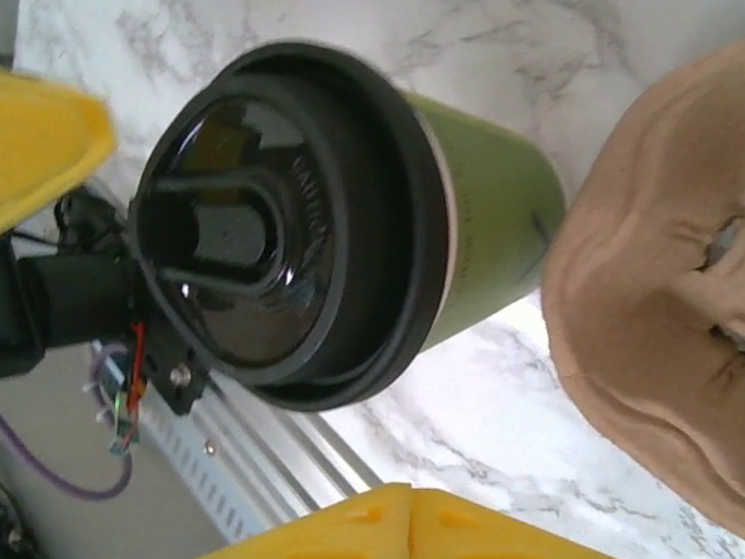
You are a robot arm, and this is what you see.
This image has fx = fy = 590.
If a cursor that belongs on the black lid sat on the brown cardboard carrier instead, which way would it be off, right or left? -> Right.
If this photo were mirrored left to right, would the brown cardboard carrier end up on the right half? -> No.
